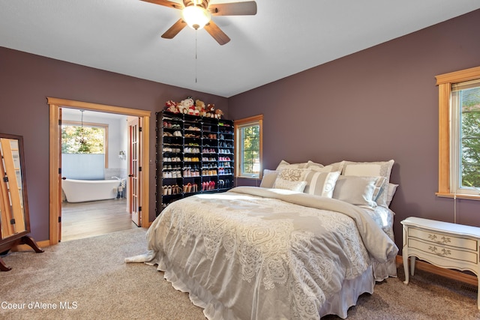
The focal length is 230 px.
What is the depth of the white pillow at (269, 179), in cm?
337.9
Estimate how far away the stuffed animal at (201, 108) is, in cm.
458.2
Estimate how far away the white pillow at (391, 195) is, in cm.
259.8
